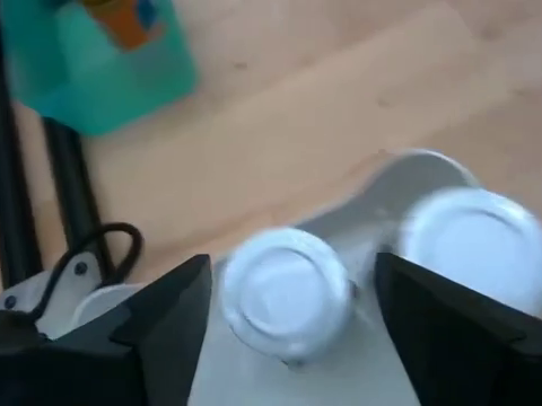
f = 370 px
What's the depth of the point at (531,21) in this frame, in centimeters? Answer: 27.0 cm.
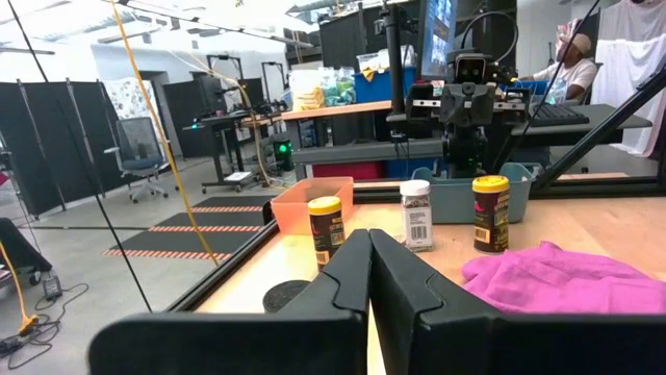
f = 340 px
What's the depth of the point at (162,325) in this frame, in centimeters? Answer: 3.4 cm.
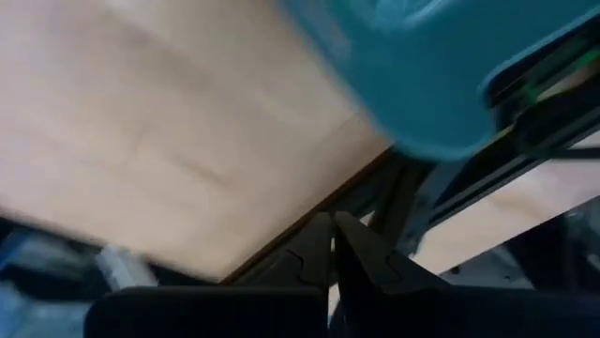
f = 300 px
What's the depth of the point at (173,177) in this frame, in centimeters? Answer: 20.9 cm.
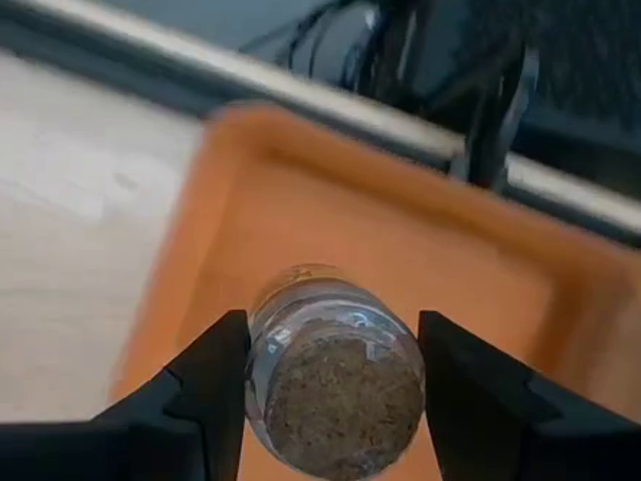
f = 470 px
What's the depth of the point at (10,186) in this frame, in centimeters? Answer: 20.3 cm.
